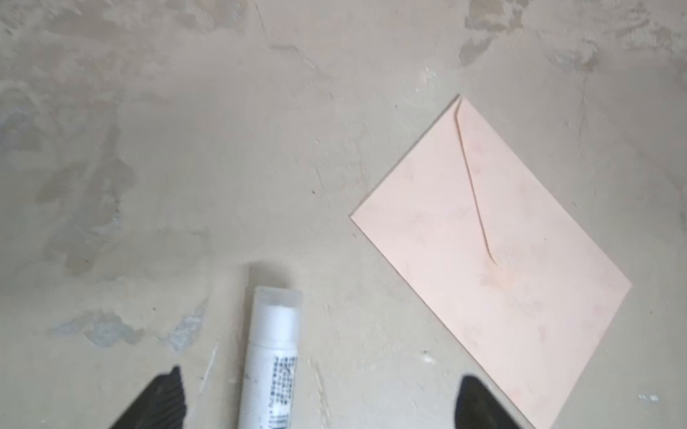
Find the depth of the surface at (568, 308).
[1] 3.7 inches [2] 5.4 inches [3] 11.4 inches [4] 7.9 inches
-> [3] 11.4 inches
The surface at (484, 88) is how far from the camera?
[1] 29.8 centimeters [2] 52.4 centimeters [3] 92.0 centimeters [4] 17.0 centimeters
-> [1] 29.8 centimeters
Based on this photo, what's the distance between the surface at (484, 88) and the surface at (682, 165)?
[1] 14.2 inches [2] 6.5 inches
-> [2] 6.5 inches
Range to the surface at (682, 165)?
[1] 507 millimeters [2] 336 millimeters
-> [2] 336 millimeters
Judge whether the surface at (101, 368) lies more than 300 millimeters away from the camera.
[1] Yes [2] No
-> [2] No
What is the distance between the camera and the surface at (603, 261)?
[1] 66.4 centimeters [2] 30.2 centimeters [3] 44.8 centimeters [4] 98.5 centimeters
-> [2] 30.2 centimeters
